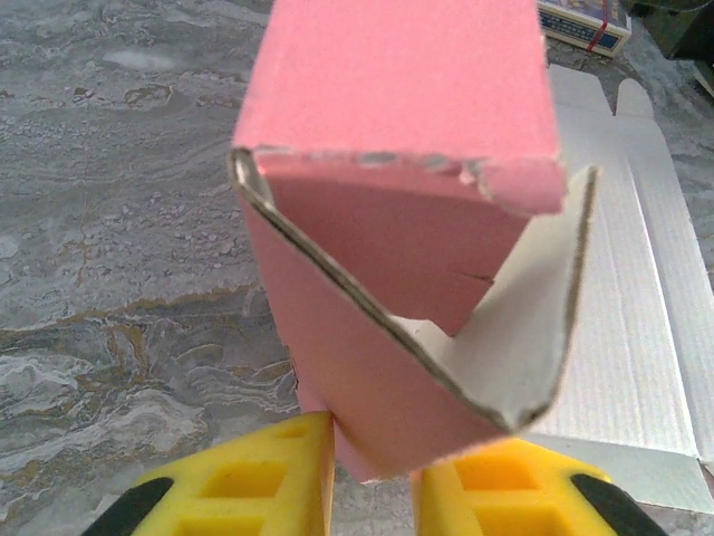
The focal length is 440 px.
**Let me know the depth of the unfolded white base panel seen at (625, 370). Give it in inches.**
I'd say 7.3 in.

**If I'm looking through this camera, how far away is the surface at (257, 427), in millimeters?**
The surface at (257, 427) sits about 152 mm away.

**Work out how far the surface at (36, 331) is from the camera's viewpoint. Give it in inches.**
6.1 in.

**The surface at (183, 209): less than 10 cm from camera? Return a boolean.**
false

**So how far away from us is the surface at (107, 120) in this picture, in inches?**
The surface at (107, 120) sits about 7.9 in away.

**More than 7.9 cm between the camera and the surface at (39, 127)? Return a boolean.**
true

